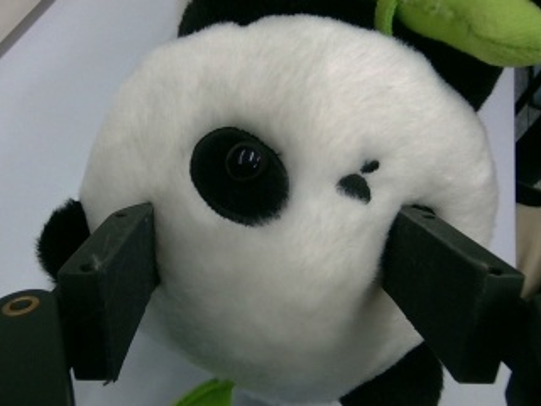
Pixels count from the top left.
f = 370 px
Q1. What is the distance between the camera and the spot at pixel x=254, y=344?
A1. Estimated at 86 mm.

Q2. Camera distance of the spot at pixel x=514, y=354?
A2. The camera is 64 mm from the spot at pixel x=514, y=354.

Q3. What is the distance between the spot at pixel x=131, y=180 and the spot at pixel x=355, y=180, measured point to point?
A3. approx 52 mm

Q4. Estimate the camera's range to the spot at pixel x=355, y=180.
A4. It's about 82 mm away.

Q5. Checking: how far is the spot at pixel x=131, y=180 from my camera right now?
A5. The camera is 86 mm from the spot at pixel x=131, y=180.

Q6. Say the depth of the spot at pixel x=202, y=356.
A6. I'd say 94 mm.

